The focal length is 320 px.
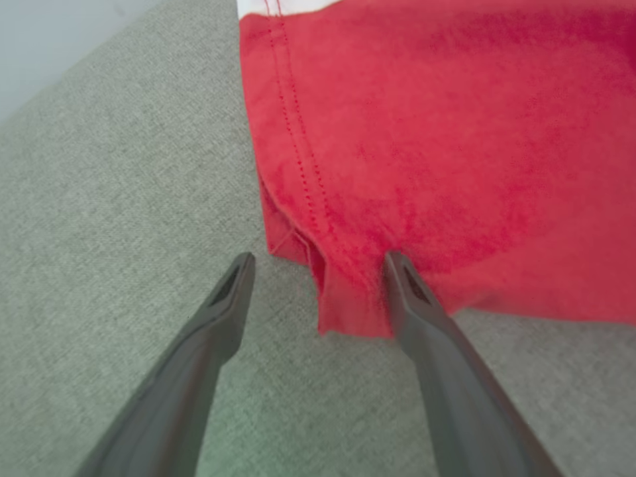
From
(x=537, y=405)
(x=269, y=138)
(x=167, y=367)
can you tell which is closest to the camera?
(x=167, y=367)

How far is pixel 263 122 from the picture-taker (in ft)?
0.418

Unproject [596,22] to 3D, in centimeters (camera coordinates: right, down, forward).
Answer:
(11.4, -8.8, 12.9)

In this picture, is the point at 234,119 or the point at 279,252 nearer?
the point at 279,252

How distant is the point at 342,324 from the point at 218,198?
6.8 centimetres

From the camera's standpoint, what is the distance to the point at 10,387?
0.108m

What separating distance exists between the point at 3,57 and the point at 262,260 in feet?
1.064

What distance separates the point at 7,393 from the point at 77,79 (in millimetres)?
153

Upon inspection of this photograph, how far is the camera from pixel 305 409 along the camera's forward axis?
98 mm

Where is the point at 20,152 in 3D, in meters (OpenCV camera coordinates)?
(-0.144, -0.042, 0.152)

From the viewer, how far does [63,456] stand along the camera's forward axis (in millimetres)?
99

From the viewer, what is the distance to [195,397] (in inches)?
2.69

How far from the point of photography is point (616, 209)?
10.5 centimetres

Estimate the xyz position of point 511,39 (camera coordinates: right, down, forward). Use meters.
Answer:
(0.080, -0.082, 0.133)

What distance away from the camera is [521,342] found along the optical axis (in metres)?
0.100

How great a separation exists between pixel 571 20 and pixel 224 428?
0.670 feet

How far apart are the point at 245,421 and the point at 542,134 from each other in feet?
0.474

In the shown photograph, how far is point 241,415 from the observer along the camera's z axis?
99 mm

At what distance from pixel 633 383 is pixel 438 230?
7.8 cm

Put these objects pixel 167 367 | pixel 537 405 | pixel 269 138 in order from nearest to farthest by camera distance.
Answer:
pixel 167 367 < pixel 537 405 < pixel 269 138

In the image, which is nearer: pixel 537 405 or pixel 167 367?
pixel 167 367

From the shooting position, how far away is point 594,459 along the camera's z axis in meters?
0.090

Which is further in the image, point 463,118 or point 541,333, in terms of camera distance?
point 463,118
